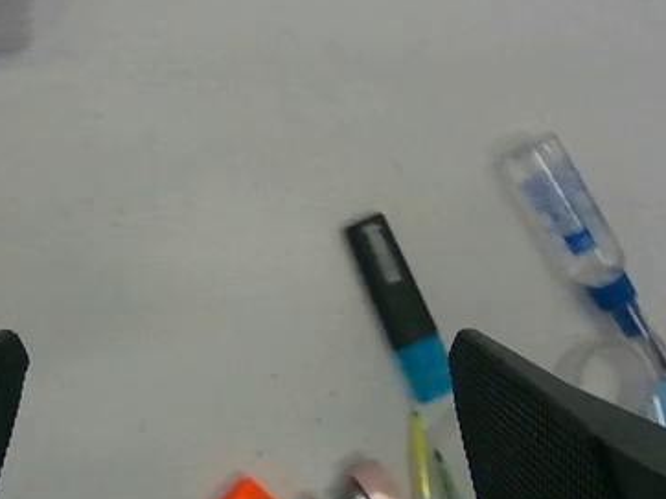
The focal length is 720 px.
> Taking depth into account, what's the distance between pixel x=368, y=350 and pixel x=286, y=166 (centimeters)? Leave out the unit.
11.0
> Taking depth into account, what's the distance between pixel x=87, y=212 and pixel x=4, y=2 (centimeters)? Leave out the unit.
10.6
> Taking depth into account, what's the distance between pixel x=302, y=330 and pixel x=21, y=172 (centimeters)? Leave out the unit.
16.7
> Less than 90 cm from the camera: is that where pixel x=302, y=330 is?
Yes
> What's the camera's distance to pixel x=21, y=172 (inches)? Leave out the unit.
13.7
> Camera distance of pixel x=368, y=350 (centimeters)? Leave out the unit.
39.5
